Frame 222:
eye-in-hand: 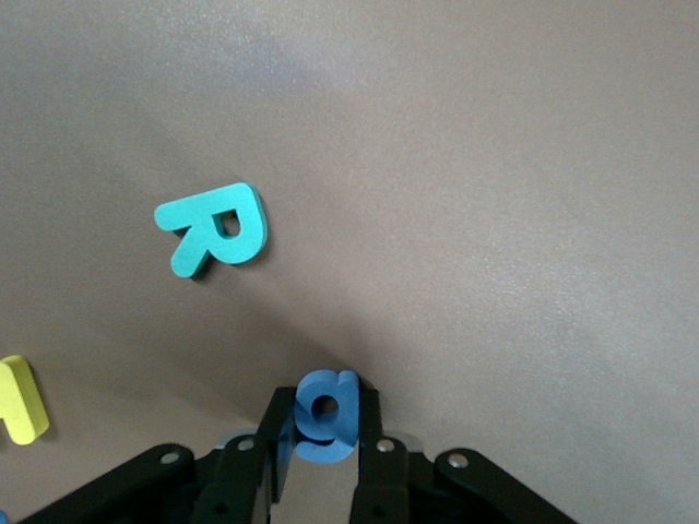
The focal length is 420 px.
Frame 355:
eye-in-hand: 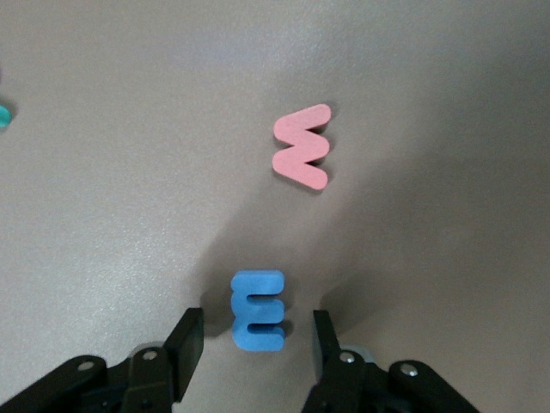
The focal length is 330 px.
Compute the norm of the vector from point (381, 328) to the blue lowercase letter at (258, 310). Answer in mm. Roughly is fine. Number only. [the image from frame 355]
59
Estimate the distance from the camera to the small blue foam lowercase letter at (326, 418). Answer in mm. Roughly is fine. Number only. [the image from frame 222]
150
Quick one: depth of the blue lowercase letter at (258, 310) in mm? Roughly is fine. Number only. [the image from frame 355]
152
